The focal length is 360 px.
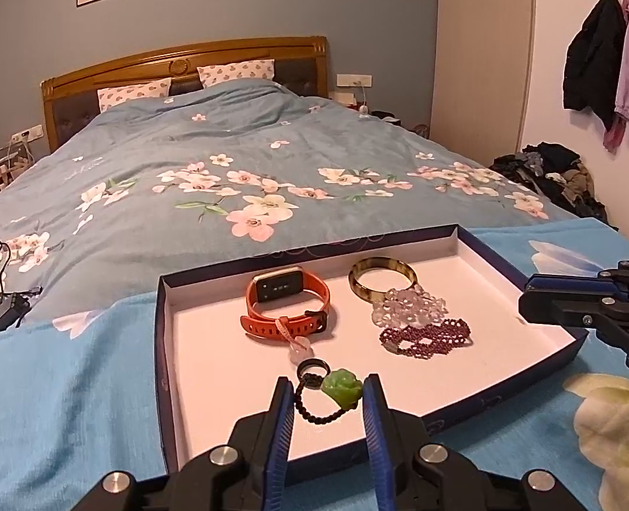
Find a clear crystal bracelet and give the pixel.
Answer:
[410, 306]

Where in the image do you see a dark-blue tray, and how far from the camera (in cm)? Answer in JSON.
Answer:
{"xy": [163, 362], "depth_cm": 21.1}

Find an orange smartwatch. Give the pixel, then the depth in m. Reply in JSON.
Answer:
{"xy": [287, 299], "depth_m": 0.301}

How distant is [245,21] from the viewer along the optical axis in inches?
73.88

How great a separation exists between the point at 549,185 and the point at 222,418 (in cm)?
169.5

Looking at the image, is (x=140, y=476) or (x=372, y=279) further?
(x=372, y=279)

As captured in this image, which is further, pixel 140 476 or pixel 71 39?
pixel 71 39

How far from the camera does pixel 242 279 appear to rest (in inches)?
12.03

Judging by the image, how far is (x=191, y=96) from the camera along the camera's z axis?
174.3 cm

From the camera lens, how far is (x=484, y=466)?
0.543 ft

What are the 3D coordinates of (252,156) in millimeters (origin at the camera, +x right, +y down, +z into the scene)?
(-169, -274, 956)

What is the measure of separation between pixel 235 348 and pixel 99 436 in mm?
119

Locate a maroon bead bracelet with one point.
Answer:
[428,337]

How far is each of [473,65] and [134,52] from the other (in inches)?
84.04

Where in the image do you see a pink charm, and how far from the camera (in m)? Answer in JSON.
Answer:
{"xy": [300, 351], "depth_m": 0.240}

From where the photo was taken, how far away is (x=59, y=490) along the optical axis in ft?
0.45

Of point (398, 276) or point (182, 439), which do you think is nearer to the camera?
point (182, 439)

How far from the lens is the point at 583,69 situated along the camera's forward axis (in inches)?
44.44

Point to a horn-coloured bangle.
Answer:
(383, 275)

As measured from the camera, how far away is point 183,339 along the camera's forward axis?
259mm

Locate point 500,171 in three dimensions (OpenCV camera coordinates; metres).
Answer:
(0.937, -0.454, 1.634)

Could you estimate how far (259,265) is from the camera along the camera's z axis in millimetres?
309

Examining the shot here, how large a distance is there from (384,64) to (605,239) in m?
2.28
